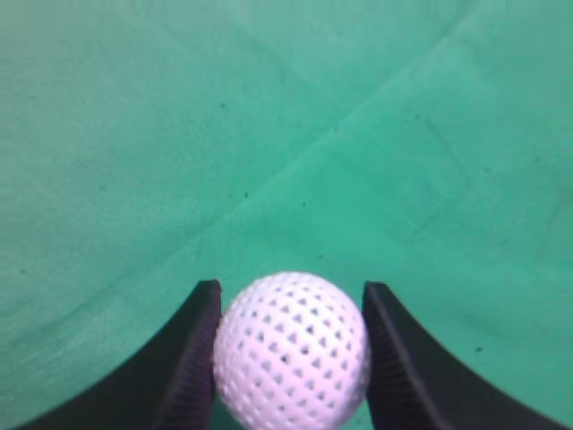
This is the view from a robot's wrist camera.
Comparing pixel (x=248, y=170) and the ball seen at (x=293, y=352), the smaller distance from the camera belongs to the ball seen at (x=293, y=352).
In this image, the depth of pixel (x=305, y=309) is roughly 9.4 centimeters.
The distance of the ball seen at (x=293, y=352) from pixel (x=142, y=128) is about 8.2 centimeters.
